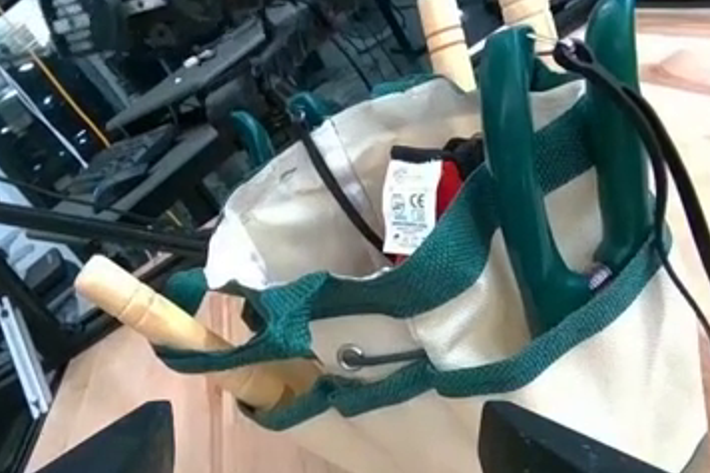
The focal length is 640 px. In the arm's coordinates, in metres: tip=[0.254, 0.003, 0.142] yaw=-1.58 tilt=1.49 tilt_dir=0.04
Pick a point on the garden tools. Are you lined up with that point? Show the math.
Garden tools: at (445, 34)
Going straight down, the gripper lands: below the image
Gap right in the image ≈ 0.082 m
Gap up in the image ≈ 0.226 m
Image right, in the arm's axes = (cos(yaw), sin(yaw)) = (cos(-1.58), sin(-1.58)) = (-0.009, -1.000)
Image up, in the arm's axes = (-sin(yaw), cos(yaw)) = (1.000, -0.009)
Move = gap right · image right + gap up · image up = 0.082 · (-0.009, -1.000) + 0.226 · (1.000, -0.009) = (0.225, -0.084) m
Goal = tip + move = (0.254, 0.003) + (0.225, -0.084) = (0.479, -0.081) m
Length of the move = √(0.225² + (-0.084)²) = 0.240 m
Lined up (within 0.02 m)? 0.240 ≥ 0.02, so no
